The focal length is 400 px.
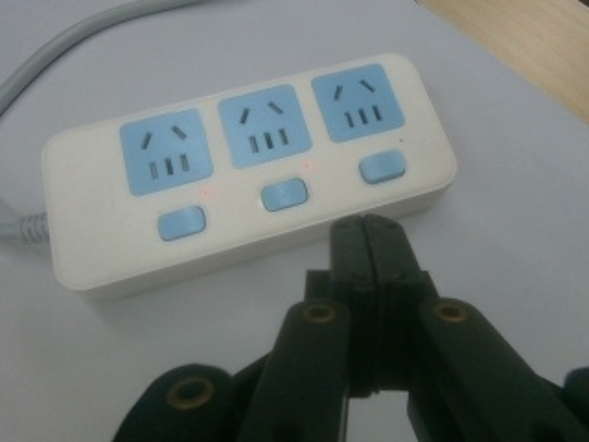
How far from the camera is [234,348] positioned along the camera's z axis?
0.575 feet

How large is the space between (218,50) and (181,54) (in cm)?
2.0

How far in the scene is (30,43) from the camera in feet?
0.744

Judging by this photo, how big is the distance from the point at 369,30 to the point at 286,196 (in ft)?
0.407

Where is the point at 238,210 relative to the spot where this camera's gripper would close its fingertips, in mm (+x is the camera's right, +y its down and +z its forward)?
(-40, -11, 51)

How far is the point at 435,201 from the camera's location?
0.593 ft

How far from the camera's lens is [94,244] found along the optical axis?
16.1 centimetres

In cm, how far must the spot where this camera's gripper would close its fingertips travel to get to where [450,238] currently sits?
9.4

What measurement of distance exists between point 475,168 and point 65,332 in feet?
0.674

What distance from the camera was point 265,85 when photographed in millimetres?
180

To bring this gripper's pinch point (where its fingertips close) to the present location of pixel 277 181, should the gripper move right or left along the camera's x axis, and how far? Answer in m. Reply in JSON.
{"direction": "left", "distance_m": 0.025}

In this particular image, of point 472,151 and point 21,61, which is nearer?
point 472,151

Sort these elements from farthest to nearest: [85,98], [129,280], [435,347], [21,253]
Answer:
1. [85,98]
2. [21,253]
3. [129,280]
4. [435,347]

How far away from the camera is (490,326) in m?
0.067

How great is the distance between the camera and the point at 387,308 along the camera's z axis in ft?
0.264

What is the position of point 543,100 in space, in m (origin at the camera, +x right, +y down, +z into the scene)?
(0.136, -0.066, 0.207)

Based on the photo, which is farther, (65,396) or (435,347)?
(65,396)

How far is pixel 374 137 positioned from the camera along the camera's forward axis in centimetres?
17.0

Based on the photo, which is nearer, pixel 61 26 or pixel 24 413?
pixel 24 413

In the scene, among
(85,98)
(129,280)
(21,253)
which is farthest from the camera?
(85,98)

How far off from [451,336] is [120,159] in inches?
5.95

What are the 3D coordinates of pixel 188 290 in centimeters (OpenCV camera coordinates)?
(-4.7, 3.1, 18.4)

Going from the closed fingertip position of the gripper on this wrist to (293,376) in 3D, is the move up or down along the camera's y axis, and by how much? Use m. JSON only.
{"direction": "down", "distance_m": 0.016}

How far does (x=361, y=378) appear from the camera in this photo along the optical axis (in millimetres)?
81

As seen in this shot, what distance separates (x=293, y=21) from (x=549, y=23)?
0.170 meters

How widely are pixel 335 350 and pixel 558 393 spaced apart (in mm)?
34

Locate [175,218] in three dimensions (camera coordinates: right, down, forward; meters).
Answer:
(-0.046, -0.001, 0.163)
